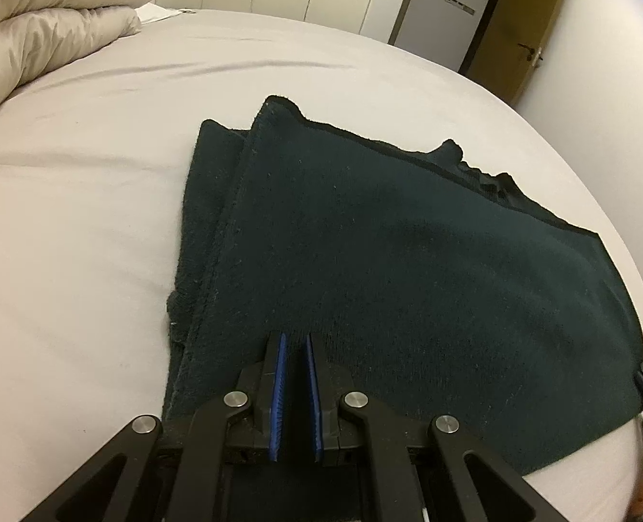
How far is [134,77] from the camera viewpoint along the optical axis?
0.291m

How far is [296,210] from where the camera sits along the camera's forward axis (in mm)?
181

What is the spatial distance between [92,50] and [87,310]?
0.567 meters

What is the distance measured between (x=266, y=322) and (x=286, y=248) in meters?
0.046

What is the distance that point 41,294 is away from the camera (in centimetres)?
10.1

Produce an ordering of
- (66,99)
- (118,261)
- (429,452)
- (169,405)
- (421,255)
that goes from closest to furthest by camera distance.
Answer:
(429,452), (169,405), (118,261), (421,255), (66,99)

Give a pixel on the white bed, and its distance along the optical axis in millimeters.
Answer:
(62, 245), 121 millimeters

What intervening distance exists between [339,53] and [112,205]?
0.666 meters

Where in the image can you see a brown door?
(519, 28)

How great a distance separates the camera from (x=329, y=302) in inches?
5.81

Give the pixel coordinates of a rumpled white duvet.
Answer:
(14, 43)

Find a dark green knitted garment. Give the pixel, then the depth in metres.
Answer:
(398, 269), 0.168 metres

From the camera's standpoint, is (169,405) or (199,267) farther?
(199,267)

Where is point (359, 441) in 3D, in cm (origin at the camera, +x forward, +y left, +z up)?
(6.9, -1.1, -4.8)

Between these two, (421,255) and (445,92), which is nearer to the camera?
(421,255)

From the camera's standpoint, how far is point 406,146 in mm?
302

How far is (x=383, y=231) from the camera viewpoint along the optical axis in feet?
0.602

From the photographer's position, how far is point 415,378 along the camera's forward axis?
131 millimetres

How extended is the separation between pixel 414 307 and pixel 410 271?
0.024 meters

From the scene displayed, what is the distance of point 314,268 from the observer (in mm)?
159

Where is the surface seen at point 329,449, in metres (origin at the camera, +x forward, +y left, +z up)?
(0.066, -0.003, -0.049)
